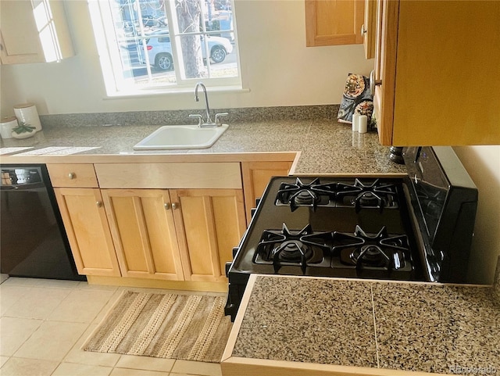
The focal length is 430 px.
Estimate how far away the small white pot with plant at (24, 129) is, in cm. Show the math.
Endpoints: (11, 130), (37, 130)
True size ≈ 17.3 cm
Apparent size = 37 − 11 = 26 px
Depth = focal length × true size ÷ apparent size = 430 × 17.3 ÷ 26 = 286.1 cm
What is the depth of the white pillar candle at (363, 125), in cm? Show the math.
Endpoints: (363, 114), (362, 133)
True size ≈ 10.3 cm
Apparent size = √((363 − 362)² + (133 − 114)²) = 19 px
Depth = focal length × true size ÷ apparent size = 430 × 10.3 ÷ 19 = 233.1 cm
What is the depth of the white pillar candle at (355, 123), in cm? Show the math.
Endpoints: (356, 113), (354, 131)
True size ≈ 10.6 cm
Apparent size = √((356 − 354)² + (131 − 113)²) = 18 px
Depth = focal length × true size ÷ apparent size = 430 × 10.6 ÷ 18 = 253.2 cm
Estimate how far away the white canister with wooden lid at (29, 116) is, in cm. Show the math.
Endpoints: (14, 106), (41, 129)
True size ≈ 24.7 cm
Apparent size = √((41 − 14)² + (129 − 106)²) = 35 px
Depth = focal length × true size ÷ apparent size = 430 × 24.7 ÷ 35 = 303.5 cm
